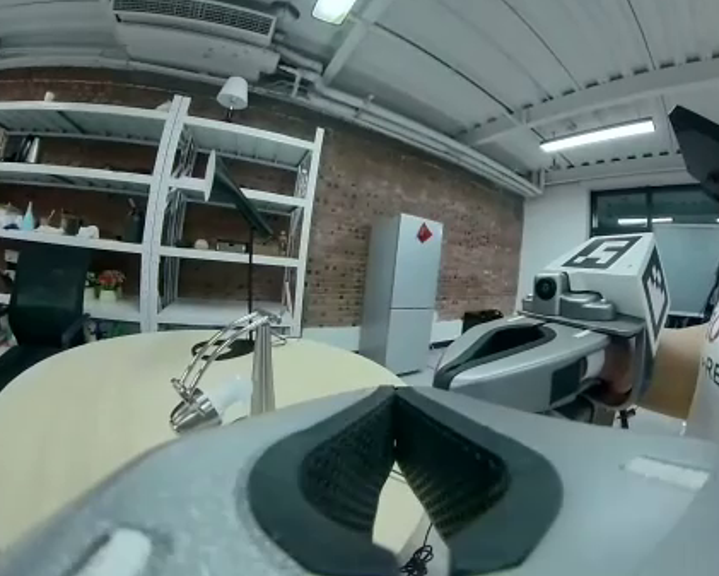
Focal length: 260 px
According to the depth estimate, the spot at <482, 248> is 3.46 meters from the camera.
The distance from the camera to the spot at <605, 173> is 2.52 meters.
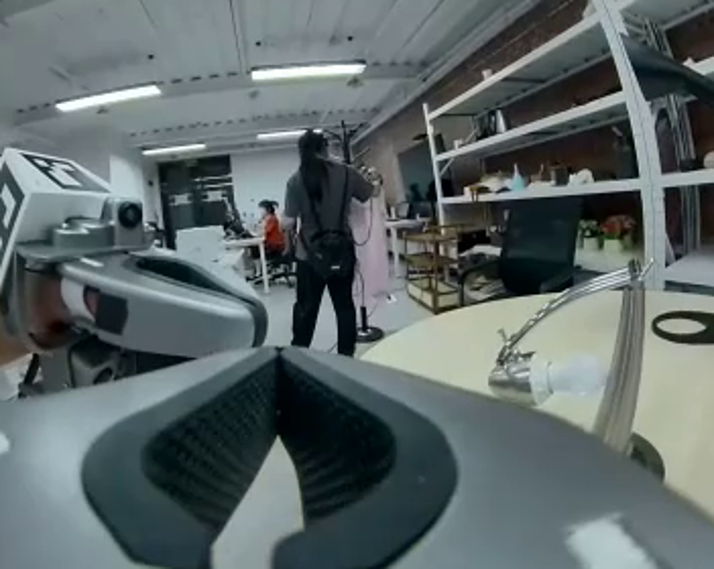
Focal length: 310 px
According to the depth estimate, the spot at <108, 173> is 3.39 meters from the camera.
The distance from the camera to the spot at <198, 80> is 2.73 meters.
